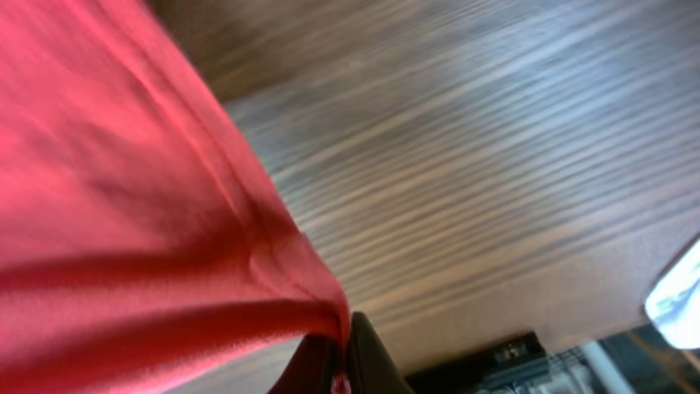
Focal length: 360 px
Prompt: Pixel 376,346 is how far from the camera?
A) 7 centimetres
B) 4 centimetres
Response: A)

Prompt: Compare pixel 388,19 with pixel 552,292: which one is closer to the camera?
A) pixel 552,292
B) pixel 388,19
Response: B)

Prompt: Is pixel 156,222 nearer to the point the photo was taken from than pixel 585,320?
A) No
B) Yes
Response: B)

